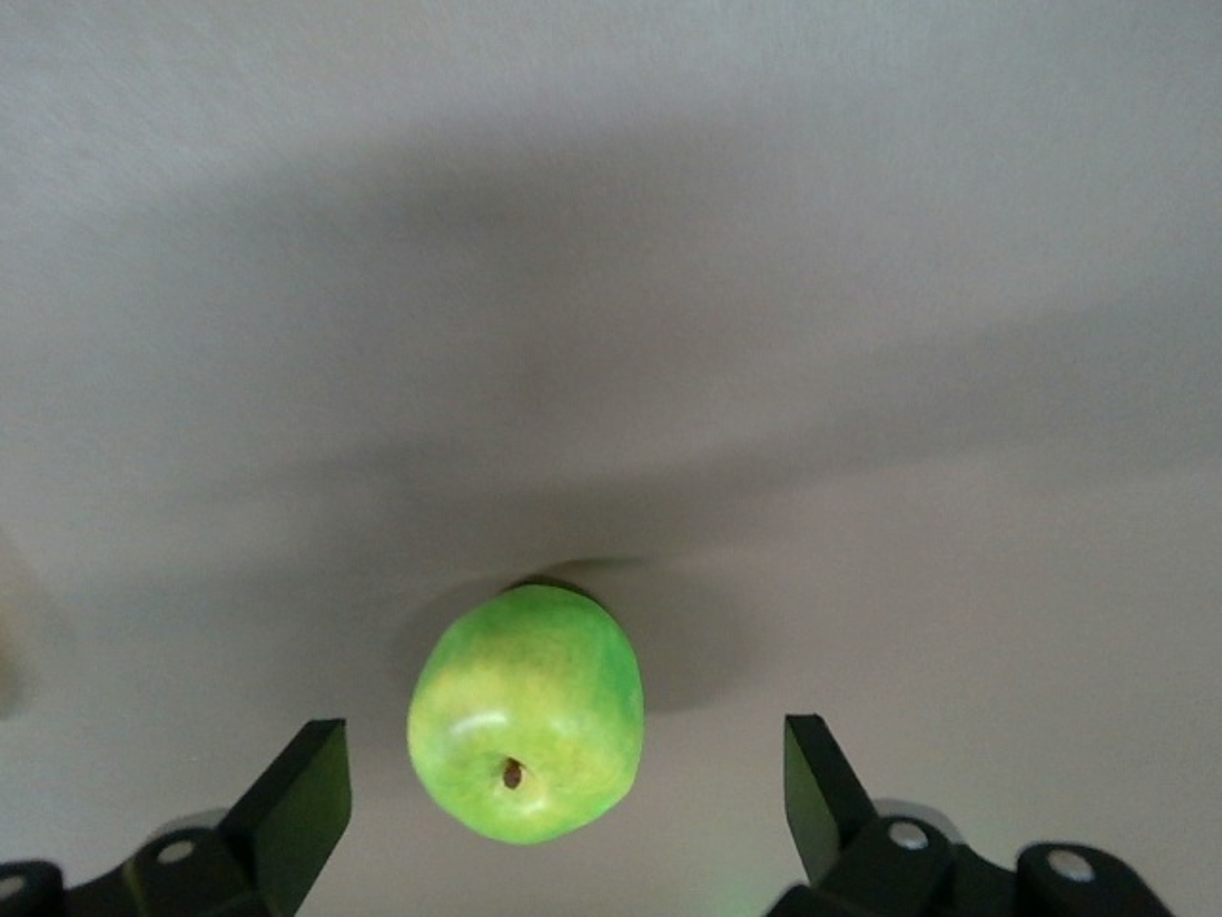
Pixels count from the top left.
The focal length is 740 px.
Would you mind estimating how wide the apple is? 8.2 cm.
